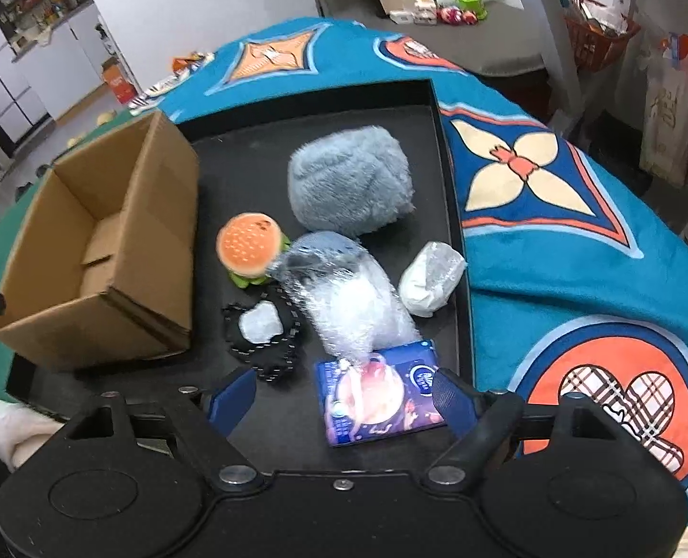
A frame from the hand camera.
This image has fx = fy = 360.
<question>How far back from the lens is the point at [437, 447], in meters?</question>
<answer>~0.186 m.</answer>
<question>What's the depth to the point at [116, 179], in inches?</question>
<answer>~11.9 in.</answer>
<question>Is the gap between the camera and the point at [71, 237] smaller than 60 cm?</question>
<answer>Yes.</answer>
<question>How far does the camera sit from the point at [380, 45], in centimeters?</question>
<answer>~43.1 cm.</answer>
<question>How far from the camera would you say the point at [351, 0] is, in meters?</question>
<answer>~0.600 m.</answer>
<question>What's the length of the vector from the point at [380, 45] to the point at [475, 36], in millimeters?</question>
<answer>~220 mm.</answer>
